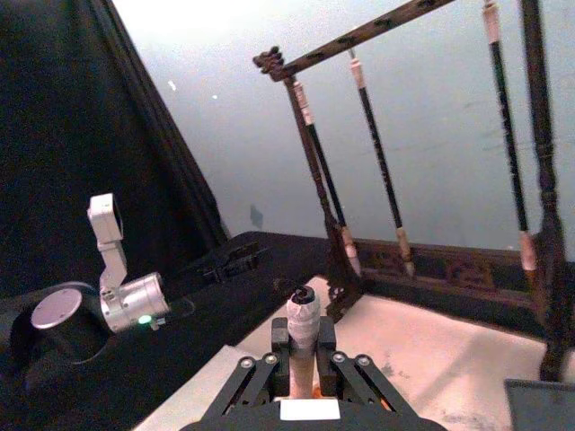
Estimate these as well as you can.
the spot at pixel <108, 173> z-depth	94.5 centimeters
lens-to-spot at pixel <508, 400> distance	26.5 centimeters
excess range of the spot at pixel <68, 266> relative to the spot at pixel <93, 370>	24.9 centimeters
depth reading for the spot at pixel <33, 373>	71.5 centimeters
